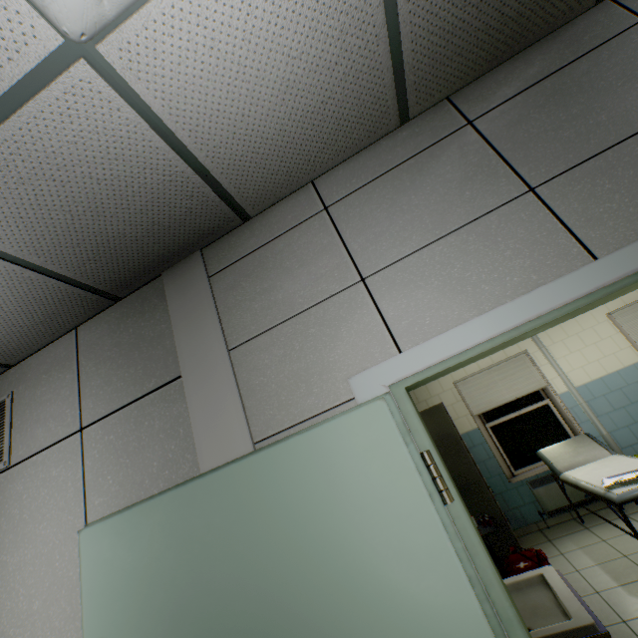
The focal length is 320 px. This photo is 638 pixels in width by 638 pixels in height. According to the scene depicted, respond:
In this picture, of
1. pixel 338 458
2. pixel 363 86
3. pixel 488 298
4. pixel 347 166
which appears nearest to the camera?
pixel 338 458

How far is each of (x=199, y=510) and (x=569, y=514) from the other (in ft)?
19.3

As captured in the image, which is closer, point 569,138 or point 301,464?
point 301,464

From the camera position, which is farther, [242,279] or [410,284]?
[242,279]

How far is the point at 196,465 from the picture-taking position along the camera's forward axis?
1552mm

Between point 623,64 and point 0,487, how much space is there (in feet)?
13.1

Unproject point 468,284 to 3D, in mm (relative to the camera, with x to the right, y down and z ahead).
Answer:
(633, -146, 1354)

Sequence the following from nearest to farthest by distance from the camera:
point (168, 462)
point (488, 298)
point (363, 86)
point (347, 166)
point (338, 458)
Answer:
1. point (338, 458)
2. point (488, 298)
3. point (363, 86)
4. point (168, 462)
5. point (347, 166)

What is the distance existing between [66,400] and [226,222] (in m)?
1.50

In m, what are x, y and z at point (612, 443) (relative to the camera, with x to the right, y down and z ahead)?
(4.41, 1.87, 4.80)

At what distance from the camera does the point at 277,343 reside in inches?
62.5

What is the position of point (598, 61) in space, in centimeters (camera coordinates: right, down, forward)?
(127, -117, 144)

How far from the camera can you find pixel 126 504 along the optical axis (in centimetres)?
162

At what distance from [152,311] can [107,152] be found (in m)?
0.94

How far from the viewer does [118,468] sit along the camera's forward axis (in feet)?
5.60

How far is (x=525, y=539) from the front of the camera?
4691 mm

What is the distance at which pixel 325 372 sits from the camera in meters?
1.46

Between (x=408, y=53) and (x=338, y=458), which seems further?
(x=408, y=53)

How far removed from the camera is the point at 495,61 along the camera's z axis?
157 cm

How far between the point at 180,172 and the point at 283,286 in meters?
0.71

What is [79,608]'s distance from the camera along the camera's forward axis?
1.54m

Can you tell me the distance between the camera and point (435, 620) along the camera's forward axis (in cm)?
98

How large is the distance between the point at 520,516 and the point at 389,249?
5581 mm
